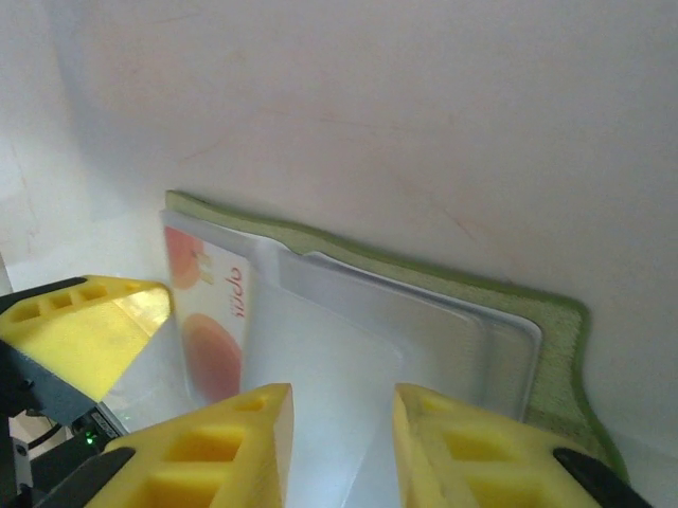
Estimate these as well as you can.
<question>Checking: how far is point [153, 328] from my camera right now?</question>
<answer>0.191 meters.</answer>
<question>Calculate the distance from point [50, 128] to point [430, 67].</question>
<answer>0.269 meters.</answer>
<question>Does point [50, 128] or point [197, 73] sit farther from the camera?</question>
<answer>Point [50, 128].</answer>
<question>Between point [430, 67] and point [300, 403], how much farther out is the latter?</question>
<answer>0.057 meters.</answer>
